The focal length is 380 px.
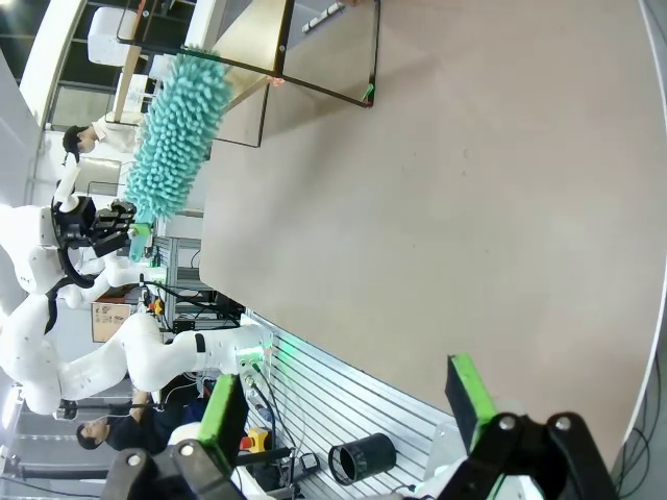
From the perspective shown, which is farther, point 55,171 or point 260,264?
point 55,171

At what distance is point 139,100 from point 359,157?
3.52 m

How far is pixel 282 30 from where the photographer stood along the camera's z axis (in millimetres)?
425

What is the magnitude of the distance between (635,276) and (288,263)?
566 millimetres

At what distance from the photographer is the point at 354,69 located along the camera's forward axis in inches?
22.03

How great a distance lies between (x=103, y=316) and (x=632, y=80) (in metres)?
3.47

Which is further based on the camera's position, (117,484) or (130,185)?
(130,185)

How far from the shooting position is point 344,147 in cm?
57.4

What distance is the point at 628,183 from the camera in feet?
0.80

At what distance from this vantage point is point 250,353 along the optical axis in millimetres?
1031

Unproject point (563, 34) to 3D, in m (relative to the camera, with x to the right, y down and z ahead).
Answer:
(0.231, -0.224, 0.280)

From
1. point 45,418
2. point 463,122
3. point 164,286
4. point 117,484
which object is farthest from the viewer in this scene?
point 45,418

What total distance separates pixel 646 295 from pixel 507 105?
234mm

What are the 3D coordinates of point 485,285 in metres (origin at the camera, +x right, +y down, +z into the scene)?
(0.155, 0.030, 0.363)

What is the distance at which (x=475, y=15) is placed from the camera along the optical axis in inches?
14.50

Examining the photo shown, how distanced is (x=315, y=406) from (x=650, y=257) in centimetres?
78.6

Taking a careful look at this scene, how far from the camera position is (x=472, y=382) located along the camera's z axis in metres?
0.12

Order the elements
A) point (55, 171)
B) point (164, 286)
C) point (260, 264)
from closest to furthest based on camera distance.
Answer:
1. point (260, 264)
2. point (164, 286)
3. point (55, 171)

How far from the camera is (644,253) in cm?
23.1

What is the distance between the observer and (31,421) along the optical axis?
10.305ft

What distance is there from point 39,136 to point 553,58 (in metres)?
5.98

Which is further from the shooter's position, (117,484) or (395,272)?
(395,272)

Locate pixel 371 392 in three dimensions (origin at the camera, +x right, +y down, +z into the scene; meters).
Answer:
(0.074, 0.267, 0.703)
